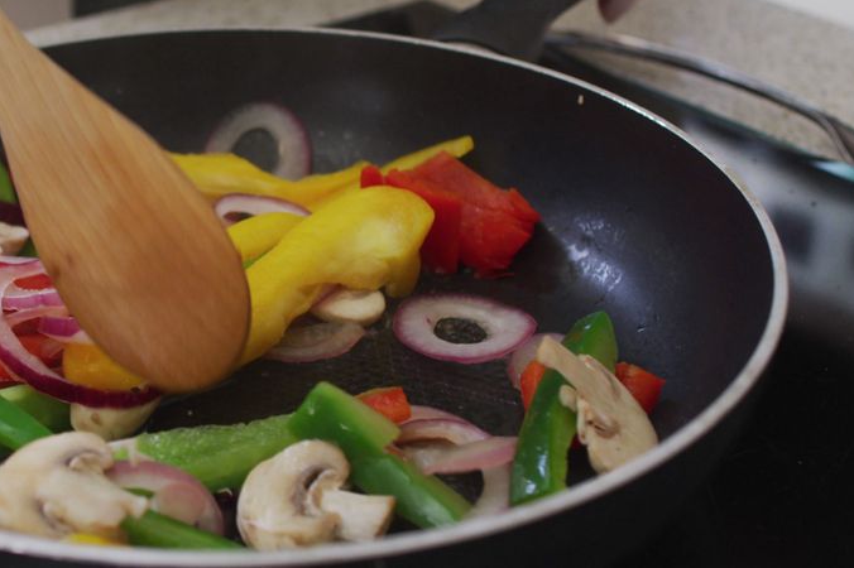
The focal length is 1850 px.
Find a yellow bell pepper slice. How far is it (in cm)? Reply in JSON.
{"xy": [294, 191], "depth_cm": 54.4}
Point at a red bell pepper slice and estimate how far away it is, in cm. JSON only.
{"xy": [478, 218], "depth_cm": 52.1}
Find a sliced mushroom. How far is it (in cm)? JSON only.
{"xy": [53, 491], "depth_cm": 37.9}
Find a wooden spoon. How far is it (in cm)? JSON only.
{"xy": [97, 196], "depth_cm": 43.6}
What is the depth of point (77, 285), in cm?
43.8
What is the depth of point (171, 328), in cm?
43.3
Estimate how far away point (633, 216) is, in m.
0.52
